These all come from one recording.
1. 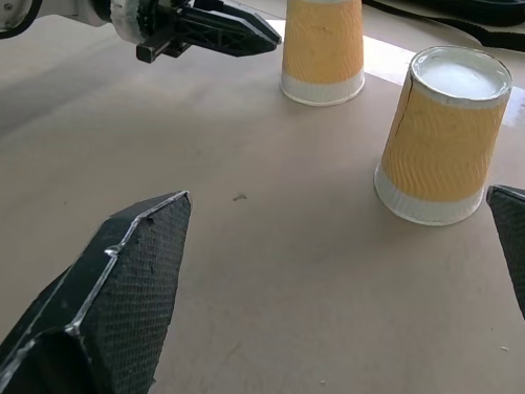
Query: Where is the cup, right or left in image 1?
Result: right
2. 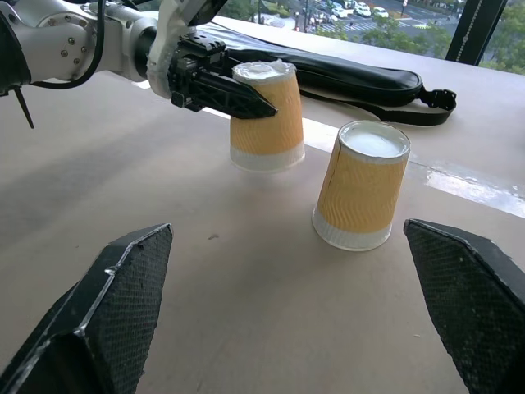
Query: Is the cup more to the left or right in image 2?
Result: right
